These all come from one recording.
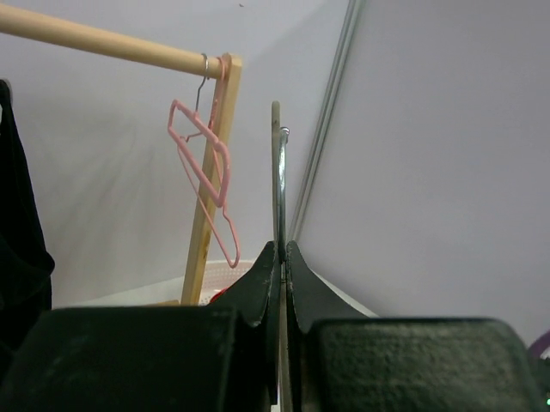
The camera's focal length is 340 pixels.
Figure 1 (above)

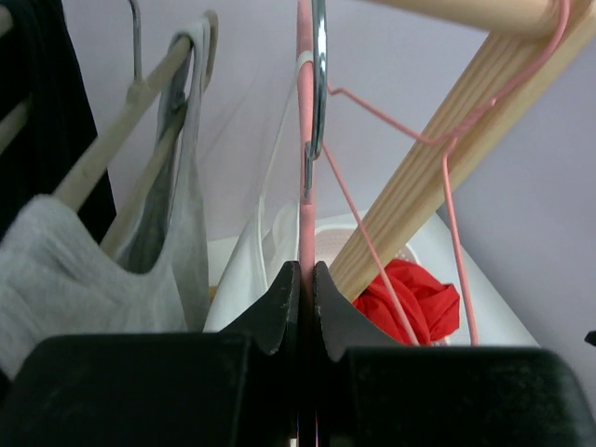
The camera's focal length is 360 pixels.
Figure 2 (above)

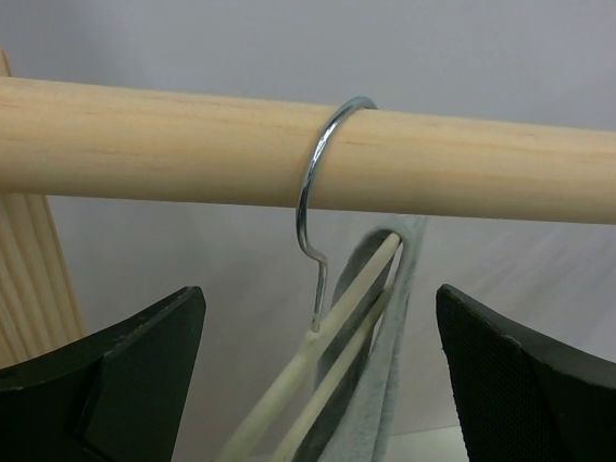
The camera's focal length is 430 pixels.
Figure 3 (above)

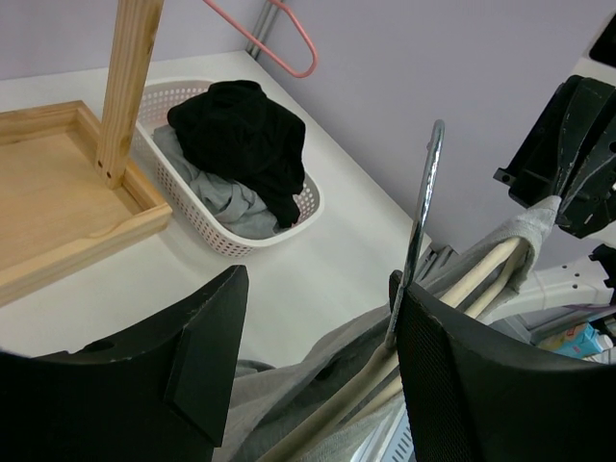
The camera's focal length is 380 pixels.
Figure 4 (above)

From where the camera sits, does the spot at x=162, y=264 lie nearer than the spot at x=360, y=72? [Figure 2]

Yes

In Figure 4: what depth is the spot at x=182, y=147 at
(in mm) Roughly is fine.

578 millimeters

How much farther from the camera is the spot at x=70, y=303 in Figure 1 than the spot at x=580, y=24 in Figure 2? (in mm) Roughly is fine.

574 millimeters

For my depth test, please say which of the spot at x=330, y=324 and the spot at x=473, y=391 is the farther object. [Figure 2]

The spot at x=330, y=324

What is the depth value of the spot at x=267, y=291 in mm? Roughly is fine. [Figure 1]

89 millimeters

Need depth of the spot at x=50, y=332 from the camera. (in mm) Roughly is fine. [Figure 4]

440 millimeters

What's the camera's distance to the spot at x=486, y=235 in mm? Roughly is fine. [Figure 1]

783 millimeters

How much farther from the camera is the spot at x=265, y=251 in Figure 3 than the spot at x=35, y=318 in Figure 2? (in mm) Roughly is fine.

276 millimeters

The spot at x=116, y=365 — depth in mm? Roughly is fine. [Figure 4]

57 millimeters

